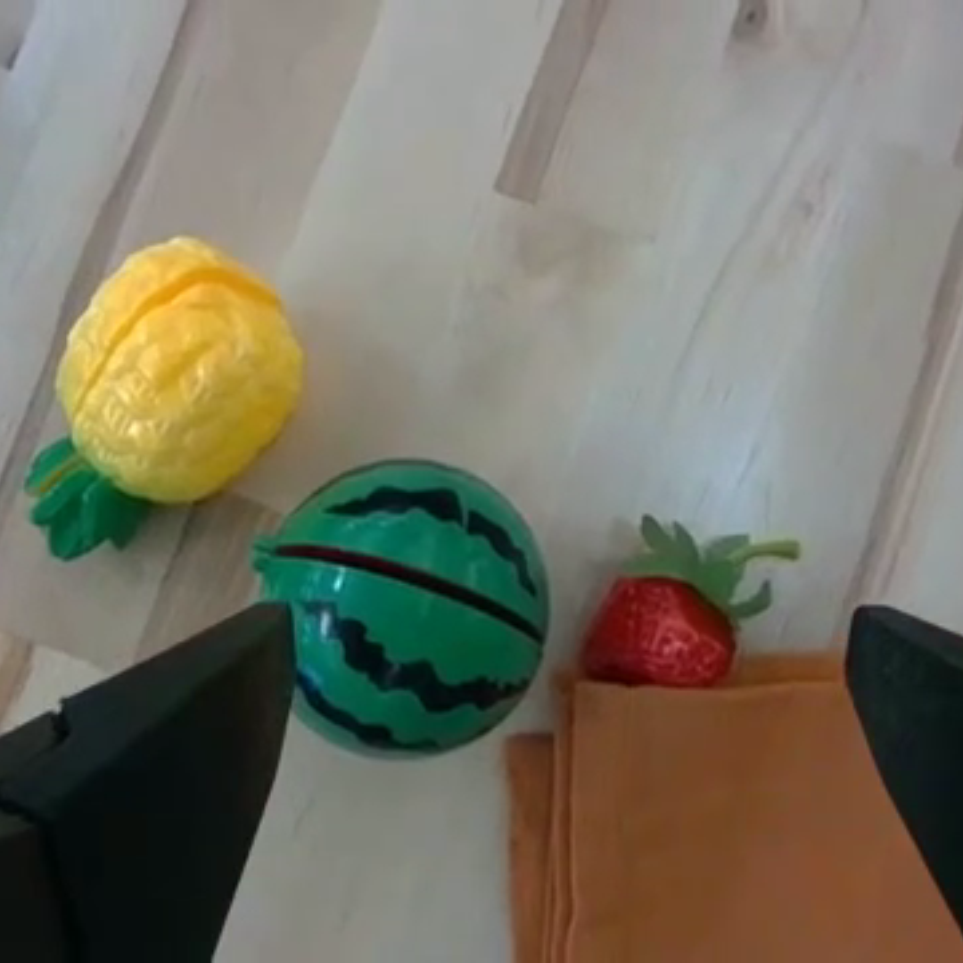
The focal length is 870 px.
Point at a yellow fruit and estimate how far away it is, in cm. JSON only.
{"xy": [183, 375], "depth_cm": 17.9}
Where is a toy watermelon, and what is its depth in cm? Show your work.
Location: (410, 603)
Edge pixels: (366, 464), (452, 748)
Apparent size = √((452 − 366)² + (748 − 464)²) = 297 px
Real size ≈ 5.9 cm
Distance from the camera = focal length × real size / apparent size = 870 × 5.9 / 297 = 17.3 cm
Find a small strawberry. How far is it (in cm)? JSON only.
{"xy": [664, 621], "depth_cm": 18.8}
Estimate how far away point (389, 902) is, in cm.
21.6
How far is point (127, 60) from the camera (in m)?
0.228
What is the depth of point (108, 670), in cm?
22.0
